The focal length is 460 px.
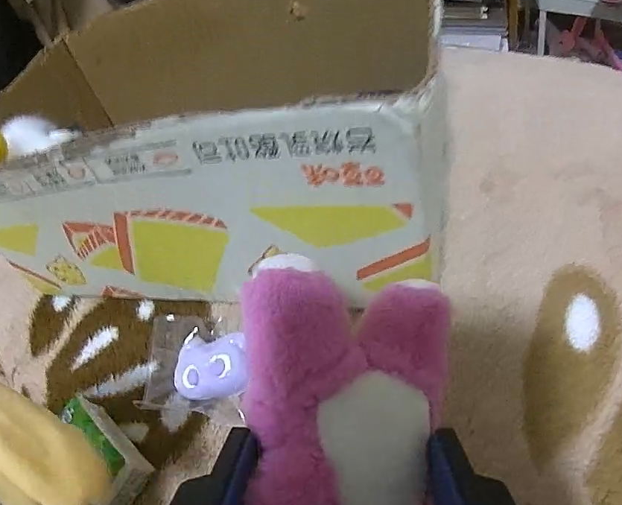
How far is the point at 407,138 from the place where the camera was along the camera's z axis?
12.3 cm

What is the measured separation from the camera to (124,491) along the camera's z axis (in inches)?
6.58

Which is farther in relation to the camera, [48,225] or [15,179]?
[48,225]

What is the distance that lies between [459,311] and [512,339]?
0.090ft

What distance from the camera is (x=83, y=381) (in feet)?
0.740

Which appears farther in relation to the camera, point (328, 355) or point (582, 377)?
point (582, 377)

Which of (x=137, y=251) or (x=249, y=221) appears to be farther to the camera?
(x=137, y=251)

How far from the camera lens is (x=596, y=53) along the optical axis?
2.711 ft

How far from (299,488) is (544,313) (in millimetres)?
143

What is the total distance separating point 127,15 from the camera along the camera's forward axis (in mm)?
245

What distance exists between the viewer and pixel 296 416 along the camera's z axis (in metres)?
0.108

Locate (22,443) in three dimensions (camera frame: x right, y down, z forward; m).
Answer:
(-0.082, 0.049, 0.102)

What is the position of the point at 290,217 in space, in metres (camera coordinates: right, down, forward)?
(-0.007, -0.012, 0.160)

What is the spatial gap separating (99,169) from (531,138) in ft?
0.766

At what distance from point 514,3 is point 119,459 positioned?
38.70 inches

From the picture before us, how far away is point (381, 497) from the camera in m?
0.099

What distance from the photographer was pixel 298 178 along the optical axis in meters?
0.143

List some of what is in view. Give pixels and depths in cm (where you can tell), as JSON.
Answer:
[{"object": "green carton", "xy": [112, 457]}, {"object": "pink plush", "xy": [344, 446], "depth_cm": 10.4}, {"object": "small lavender toy", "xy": [214, 375], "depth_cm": 19.0}]
